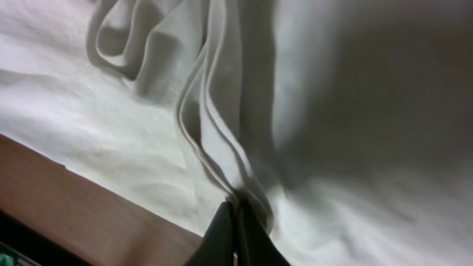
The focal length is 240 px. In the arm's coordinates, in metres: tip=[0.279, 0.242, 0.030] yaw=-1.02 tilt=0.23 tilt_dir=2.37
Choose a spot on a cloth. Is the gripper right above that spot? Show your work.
Cloth: pixel (286, 103)
Spot straight below the gripper: (250, 166)
Offset right in the picture ≈ 0.015 m
Offset up in the picture ≈ 0.036 m
Picture right, in the arm's axes = (cos(yaw), sin(yaw)) = (cos(-1.02), sin(-1.02)) = (0.523, -0.852)
Picture up, in the arm's axes = (-sin(yaw), cos(yaw)) = (0.852, 0.523)
Move = offset right * picture right + offset up * picture up = 0.015 * (0.523, -0.852) + 0.036 * (0.852, 0.523) = (0.039, 0.006) m
Goal = tip + move = (0.279, 0.242) + (0.039, 0.006) = (0.318, 0.248) m
Length of the move = sqrt(0.039^2 + 0.006^2) = 0.039 m
Lined up (within 0.02 m)? 0.039 >= 0.02, so no
